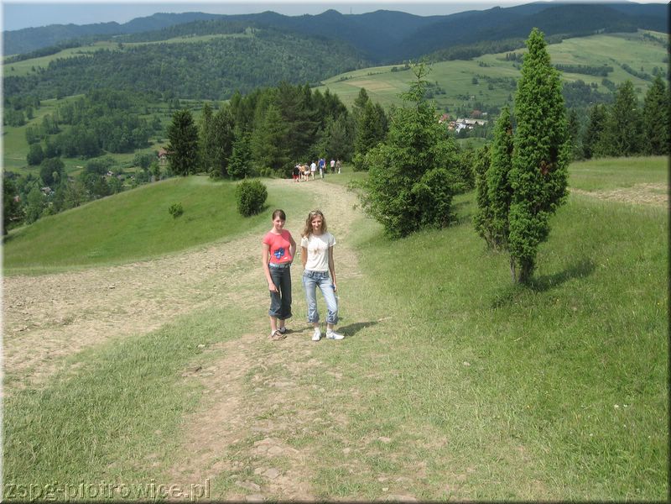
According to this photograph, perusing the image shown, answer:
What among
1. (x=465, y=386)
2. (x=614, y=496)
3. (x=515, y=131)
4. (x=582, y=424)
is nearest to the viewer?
(x=614, y=496)

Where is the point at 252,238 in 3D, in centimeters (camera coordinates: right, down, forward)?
(-416, -70, 2700)

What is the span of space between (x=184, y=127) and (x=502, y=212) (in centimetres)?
5544

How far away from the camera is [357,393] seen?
25.0 feet

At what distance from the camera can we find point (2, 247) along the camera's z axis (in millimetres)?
48656

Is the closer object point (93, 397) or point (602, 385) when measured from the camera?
point (602, 385)

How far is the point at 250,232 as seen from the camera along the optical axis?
28406 millimetres

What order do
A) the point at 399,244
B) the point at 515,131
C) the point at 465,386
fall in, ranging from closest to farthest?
the point at 465,386 → the point at 515,131 → the point at 399,244

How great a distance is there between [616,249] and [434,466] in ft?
26.6

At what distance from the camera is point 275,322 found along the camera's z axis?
35.3 feet

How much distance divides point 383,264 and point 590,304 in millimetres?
9103

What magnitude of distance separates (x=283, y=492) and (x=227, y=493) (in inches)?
22.2

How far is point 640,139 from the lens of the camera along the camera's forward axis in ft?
202

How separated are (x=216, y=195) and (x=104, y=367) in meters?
34.5

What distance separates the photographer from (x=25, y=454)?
6.38 meters

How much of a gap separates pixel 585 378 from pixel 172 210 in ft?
128

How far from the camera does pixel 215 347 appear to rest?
10.9 meters

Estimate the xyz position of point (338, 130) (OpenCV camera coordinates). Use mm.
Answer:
(356, -14707, 65000)

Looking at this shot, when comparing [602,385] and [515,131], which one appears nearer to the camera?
[602,385]

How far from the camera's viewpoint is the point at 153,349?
35.1 ft

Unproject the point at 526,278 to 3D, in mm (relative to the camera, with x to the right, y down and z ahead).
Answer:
(3838, 531, 10773)

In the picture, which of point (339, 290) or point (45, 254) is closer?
point (339, 290)

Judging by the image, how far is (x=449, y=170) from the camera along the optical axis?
2166 cm
